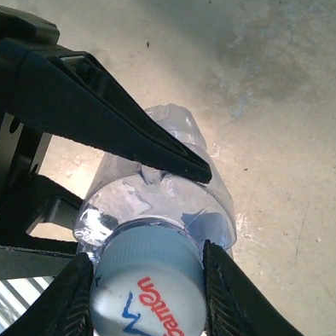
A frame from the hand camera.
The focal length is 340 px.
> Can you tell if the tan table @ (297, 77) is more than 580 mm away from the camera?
No
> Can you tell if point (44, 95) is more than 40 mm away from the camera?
Yes
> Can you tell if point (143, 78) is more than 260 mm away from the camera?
Yes
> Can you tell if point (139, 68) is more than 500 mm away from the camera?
No
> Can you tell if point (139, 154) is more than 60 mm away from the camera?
Yes
